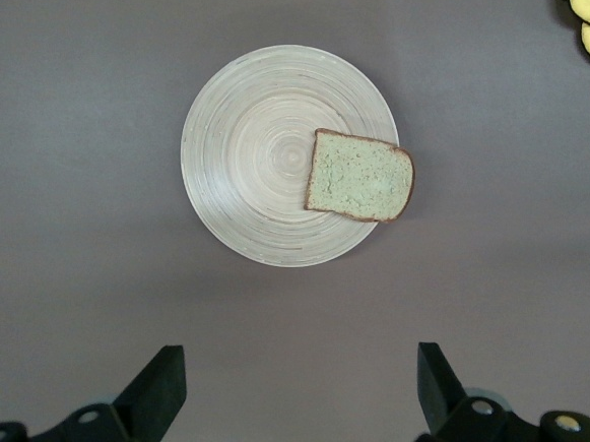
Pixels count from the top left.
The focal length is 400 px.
Prompt: What planar nudge makes the fingers point straight at the bread at <362, 177> (meters)?
Response: Right 0.055 m, then up 0.064 m

Prompt: Which way should I jog the tool to line it up with the plate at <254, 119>, left or right?
Response: Left

Prompt: From the tips of the fingers, how far forward along the approach axis is the plate (meters)?
Response: 0.405 m

